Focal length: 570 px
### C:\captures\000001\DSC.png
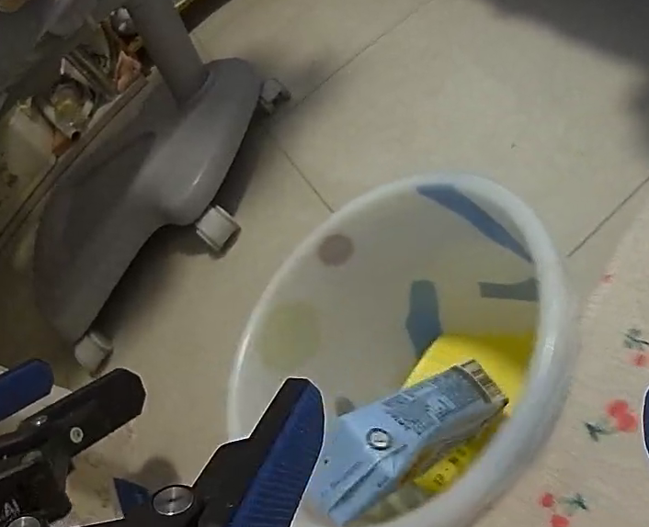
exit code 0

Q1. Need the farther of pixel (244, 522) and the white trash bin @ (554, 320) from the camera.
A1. white trash bin @ (554, 320)

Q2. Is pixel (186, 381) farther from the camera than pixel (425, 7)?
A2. no

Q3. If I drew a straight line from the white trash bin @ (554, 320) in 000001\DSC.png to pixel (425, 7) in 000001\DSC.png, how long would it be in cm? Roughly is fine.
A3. 90

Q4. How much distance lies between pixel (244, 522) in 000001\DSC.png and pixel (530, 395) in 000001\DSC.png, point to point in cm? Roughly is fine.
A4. 13

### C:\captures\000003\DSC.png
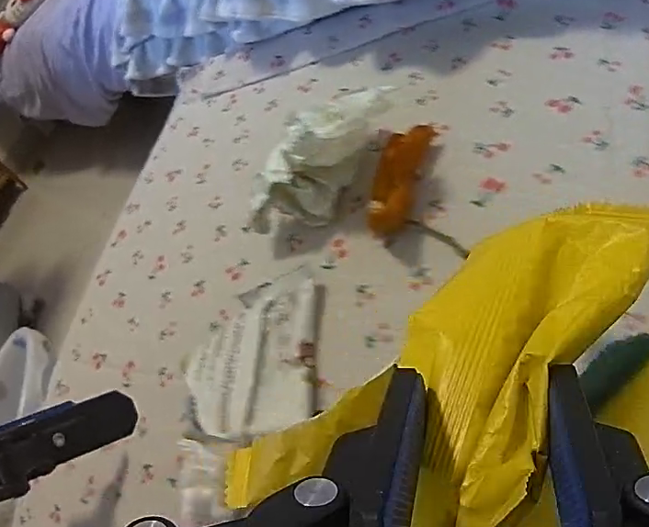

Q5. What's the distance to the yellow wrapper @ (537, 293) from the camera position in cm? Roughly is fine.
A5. 12

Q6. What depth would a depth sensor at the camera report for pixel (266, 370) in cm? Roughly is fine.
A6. 29

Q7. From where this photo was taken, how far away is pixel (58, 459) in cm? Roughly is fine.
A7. 19

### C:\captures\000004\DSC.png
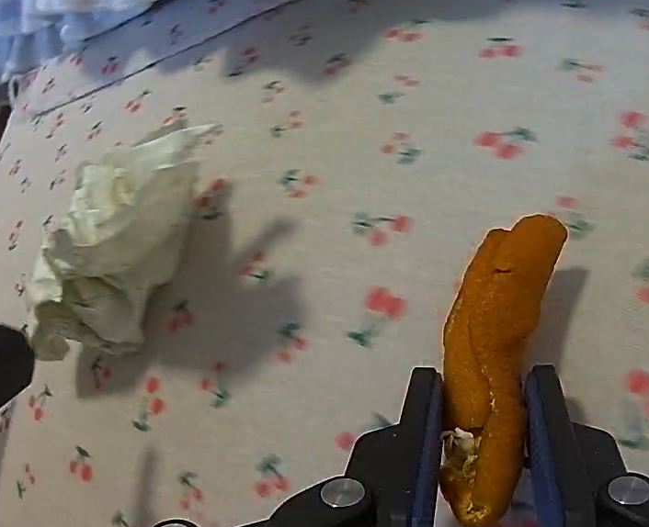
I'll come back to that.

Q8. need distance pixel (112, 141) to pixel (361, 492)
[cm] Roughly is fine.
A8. 25

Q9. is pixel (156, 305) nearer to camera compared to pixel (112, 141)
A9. yes

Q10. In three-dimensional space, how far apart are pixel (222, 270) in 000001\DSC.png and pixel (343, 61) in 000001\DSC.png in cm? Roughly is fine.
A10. 43

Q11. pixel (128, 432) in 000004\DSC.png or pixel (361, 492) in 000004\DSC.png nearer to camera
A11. pixel (361, 492) in 000004\DSC.png

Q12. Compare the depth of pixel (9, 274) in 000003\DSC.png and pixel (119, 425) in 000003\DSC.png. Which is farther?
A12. pixel (9, 274) in 000003\DSC.png

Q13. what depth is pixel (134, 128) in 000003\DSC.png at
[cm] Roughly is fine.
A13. 140

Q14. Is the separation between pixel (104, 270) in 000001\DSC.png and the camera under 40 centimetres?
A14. no

